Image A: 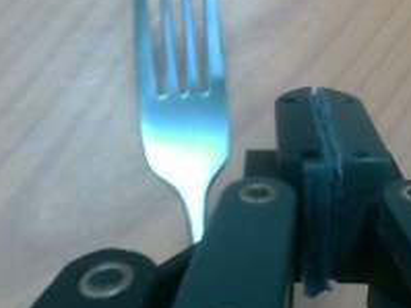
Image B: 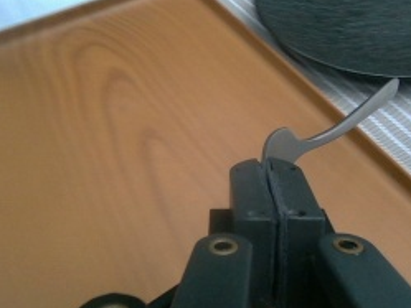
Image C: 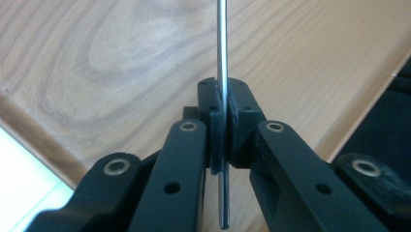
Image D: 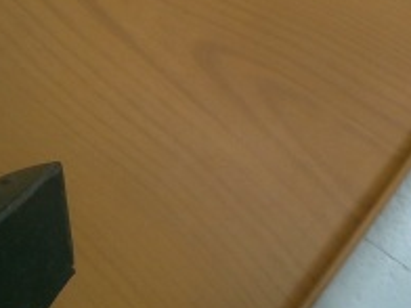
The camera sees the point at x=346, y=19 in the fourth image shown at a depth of 21.6 cm.
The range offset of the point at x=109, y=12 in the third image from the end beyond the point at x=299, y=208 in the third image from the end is 27.3 cm.
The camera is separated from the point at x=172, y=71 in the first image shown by 13.0 cm.
